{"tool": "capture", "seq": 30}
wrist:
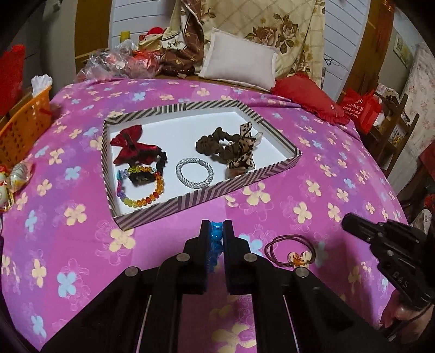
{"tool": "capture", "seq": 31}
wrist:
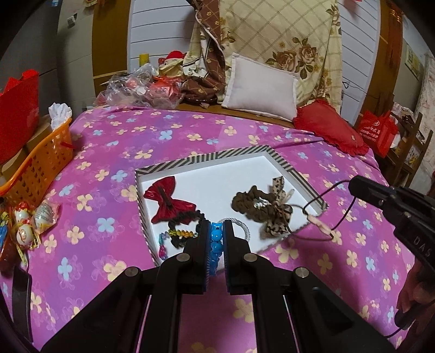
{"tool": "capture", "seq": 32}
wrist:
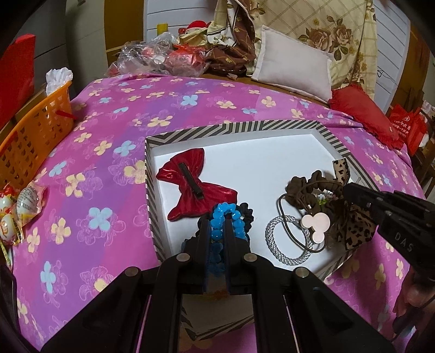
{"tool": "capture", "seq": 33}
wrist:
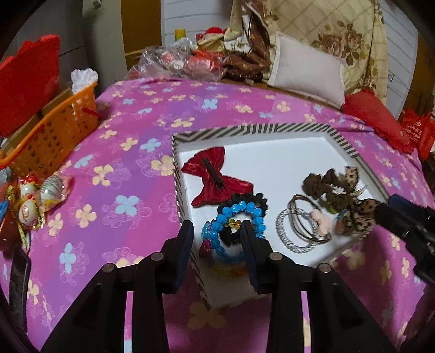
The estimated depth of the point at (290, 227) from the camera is 7.2 in.
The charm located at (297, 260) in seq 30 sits 7.5 in from the camera.
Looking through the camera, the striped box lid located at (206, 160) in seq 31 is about 14.4 in away.
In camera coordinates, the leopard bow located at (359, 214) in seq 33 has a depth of 5.7 in.
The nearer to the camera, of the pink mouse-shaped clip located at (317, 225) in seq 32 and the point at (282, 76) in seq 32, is the pink mouse-shaped clip located at (317, 225) in seq 32.
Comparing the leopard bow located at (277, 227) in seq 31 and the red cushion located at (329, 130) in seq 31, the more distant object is the red cushion.
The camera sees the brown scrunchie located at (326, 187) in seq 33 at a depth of 7.6 in.
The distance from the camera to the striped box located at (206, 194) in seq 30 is 8.3 in.
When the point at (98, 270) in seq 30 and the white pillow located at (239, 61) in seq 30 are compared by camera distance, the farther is the white pillow located at (239, 61) in seq 30.
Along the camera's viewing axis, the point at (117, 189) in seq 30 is 8.0 in out.
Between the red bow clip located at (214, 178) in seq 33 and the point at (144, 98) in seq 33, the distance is 15.8 in.
